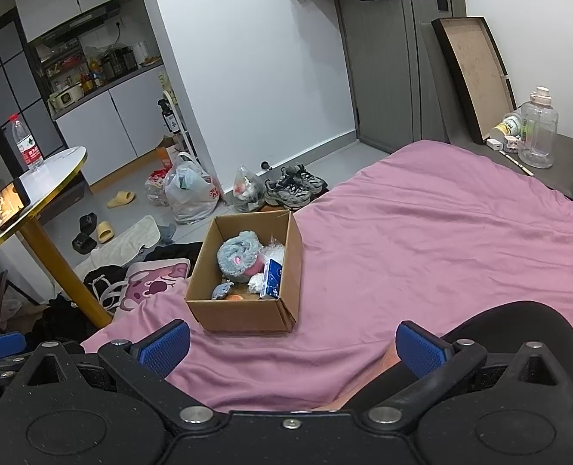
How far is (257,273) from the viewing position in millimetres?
552

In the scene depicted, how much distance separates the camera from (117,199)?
190.6cm

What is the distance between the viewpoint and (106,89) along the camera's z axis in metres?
1.940

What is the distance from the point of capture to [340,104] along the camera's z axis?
5.587 feet

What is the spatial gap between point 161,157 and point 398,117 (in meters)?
1.392

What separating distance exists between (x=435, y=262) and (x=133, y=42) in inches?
110.59

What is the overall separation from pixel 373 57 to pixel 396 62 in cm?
15.3

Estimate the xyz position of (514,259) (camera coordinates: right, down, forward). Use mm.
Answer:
(391, 42, 448)

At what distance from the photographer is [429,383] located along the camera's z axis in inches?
2.55

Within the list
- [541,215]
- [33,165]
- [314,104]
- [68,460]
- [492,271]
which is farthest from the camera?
[314,104]

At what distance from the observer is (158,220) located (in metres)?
1.655

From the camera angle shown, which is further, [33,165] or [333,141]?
[333,141]

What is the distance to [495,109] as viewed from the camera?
828 millimetres

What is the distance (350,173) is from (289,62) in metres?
0.650

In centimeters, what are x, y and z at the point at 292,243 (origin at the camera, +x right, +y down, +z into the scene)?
(1.0, 1.7, 52.7)

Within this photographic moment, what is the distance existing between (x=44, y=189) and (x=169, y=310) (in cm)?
45.1

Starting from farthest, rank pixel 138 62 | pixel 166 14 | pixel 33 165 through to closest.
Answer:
pixel 138 62, pixel 166 14, pixel 33 165

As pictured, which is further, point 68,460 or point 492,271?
point 492,271

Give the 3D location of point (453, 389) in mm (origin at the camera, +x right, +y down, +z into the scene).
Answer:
(41, 38, 64)

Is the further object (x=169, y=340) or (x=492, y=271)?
(x=492, y=271)

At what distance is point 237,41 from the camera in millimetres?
1242

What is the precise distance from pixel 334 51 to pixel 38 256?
1.626 meters

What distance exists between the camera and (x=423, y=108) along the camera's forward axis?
1324 mm
